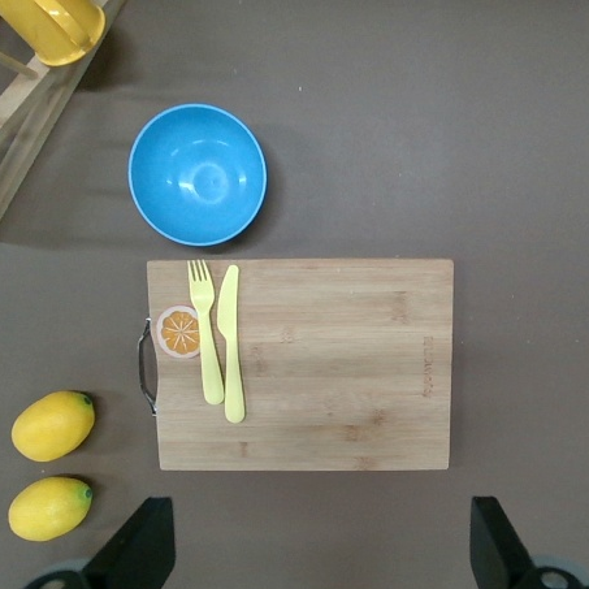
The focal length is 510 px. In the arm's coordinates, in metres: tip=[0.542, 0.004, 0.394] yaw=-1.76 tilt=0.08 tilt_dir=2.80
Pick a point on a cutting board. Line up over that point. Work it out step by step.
Cutting board: pixel (346, 338)
Spot straight below the gripper: (350, 314)
Offset right in the image ≈ -0.004 m
Offset up in the image ≈ -0.025 m
Image right, in the arm's axes = (cos(yaw), sin(yaw)) = (cos(-1.76), sin(-1.76)) = (-0.188, -0.982)
Image up, in the arm's axes = (-sin(yaw), cos(yaw)) = (0.982, -0.188)
Move = offset right · image right + offset up · image up = -0.004 · (-0.188, -0.982) + (-0.025) · (0.982, -0.188) = (-0.024, 0.009) m
Goal = tip + move = (0.542, 0.004) + (-0.024, 0.009) = (0.518, 0.013) m
Distance to move = √((-0.024)² + 0.009²) = 0.026 m
Already lined up (within 0.02 m)? 0.026 ≥ 0.02, so no
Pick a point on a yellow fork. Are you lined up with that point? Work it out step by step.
Yellow fork: pixel (202, 291)
Spot straight below the gripper: (350, 314)
Offset right in the image ≈ -0.157 m
Offset up in the image ≈ 0.030 m
Image right, in the arm's axes = (cos(yaw), sin(yaw)) = (cos(-1.76), sin(-1.76)) = (-0.188, -0.982)
Image up, in the arm's axes = (-sin(yaw), cos(yaw)) = (0.982, -0.188)
Move = offset right · image right + offset up · image up = -0.157 · (-0.188, -0.982) + 0.030 · (0.982, -0.188) = (0.059, 0.149) m
Goal = tip + move = (0.542, 0.004) + (0.059, 0.149) = (0.601, 0.153) m
Distance to move = √(0.059² + 0.149²) = 0.160 m
Lined up (within 0.02 m)? 0.160 ≥ 0.02, so no
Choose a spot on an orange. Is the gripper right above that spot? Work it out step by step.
Orange: pixel (178, 338)
Spot straight below the gripper: (350, 314)
Offset right in the image ≈ -0.187 m
Offset up in the image ≈ -0.021 m
Image right, in the arm's axes = (cos(yaw), sin(yaw)) = (cos(-1.76), sin(-1.76)) = (-0.188, -0.982)
Image up, in the arm's axes = (-sin(yaw), cos(yaw)) = (0.982, -0.188)
Move = offset right · image right + offset up · image up = -0.187 · (-0.188, -0.982) + (-0.021) · (0.982, -0.188) = (0.015, 0.188) m
Goal = tip + move = (0.542, 0.004) + (0.015, 0.188) = (0.557, 0.192) m
Distance to move = √(0.015² + 0.188²) = 0.189 m
Lined up (within 0.02 m)? 0.189 ≥ 0.02, so no
